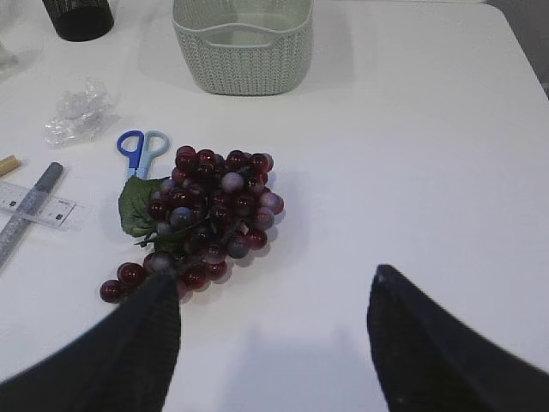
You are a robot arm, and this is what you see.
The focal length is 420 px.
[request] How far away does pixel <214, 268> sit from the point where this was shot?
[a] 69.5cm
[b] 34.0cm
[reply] [b] 34.0cm
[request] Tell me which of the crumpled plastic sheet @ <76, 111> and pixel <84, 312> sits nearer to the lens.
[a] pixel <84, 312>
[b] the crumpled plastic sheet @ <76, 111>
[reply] [a] pixel <84, 312>
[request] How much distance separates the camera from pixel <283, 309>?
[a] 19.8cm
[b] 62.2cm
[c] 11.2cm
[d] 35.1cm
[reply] [d] 35.1cm
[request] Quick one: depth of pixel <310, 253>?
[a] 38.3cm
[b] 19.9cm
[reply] [a] 38.3cm
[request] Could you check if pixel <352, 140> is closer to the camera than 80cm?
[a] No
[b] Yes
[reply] [b] Yes
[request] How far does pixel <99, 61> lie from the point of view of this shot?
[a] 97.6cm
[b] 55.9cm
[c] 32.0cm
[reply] [b] 55.9cm
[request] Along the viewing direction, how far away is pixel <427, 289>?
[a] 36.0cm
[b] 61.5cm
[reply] [a] 36.0cm
